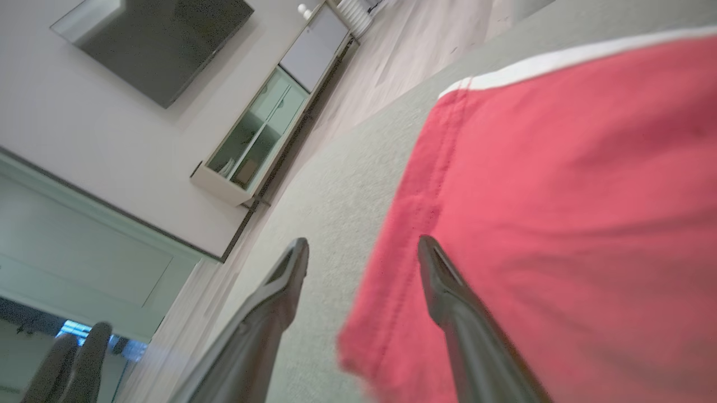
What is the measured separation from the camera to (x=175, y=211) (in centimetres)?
183.7

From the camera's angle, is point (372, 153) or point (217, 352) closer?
point (217, 352)

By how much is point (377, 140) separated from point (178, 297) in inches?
107.79

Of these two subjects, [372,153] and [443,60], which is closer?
[372,153]

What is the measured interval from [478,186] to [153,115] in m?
2.32

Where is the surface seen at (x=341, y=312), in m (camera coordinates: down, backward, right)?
(0.063, -0.196, -0.012)

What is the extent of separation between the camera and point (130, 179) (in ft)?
5.55

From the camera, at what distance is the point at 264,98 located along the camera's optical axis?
199.2cm

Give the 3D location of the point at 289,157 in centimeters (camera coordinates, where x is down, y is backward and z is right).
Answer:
(-55.9, -232.4, -58.6)

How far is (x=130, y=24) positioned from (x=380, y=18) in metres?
2.05

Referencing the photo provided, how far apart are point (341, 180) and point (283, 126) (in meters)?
1.96

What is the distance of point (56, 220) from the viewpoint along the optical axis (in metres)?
1.88

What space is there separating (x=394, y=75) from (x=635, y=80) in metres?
1.63

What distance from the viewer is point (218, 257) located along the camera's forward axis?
1.98m

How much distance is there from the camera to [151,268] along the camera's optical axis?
88.81 inches

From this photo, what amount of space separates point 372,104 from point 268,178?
43.53 inches

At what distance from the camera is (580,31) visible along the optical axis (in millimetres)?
166

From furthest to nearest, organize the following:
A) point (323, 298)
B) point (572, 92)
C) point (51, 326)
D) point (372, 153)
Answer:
point (51, 326) → point (372, 153) → point (323, 298) → point (572, 92)

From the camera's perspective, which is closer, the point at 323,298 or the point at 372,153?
the point at 323,298

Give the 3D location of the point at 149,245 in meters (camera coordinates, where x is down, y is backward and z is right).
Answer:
(0.185, -2.258, -1.737)

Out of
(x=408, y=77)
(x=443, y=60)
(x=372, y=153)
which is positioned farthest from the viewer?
(x=408, y=77)

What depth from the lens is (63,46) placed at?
4.975ft

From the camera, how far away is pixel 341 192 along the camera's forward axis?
0.981ft
